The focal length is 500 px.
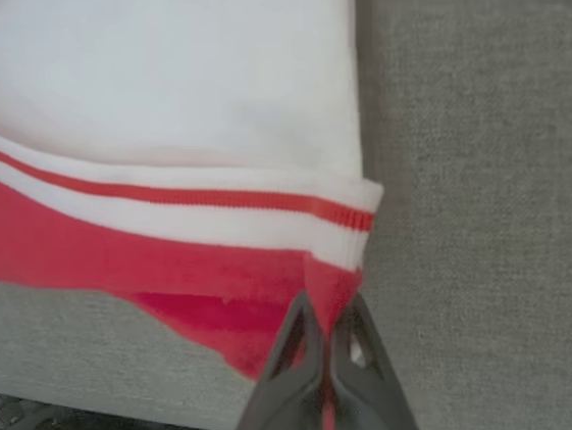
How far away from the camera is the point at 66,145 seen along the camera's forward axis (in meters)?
0.142

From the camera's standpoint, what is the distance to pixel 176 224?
0.137 metres

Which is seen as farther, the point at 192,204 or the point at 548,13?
the point at 192,204

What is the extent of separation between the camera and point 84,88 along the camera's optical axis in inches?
5.52

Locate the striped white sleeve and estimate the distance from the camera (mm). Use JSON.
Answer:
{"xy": [122, 37], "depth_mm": 135}

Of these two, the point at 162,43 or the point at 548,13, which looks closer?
the point at 548,13

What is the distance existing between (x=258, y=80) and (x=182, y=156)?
2.8 centimetres

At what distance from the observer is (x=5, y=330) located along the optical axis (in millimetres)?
201

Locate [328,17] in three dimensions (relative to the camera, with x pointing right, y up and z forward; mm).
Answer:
(10, 44, 114)

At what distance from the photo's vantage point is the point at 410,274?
4.95 inches

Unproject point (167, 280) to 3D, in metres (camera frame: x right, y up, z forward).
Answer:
(-0.032, -0.019, 0.143)

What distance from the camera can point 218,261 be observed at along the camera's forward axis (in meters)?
0.135

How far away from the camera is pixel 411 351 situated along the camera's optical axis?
0.131 m

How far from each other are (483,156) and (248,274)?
65 millimetres

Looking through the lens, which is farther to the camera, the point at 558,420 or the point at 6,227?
the point at 6,227

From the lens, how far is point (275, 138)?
124mm

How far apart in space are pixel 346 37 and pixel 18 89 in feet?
0.297

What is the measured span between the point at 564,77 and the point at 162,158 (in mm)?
96
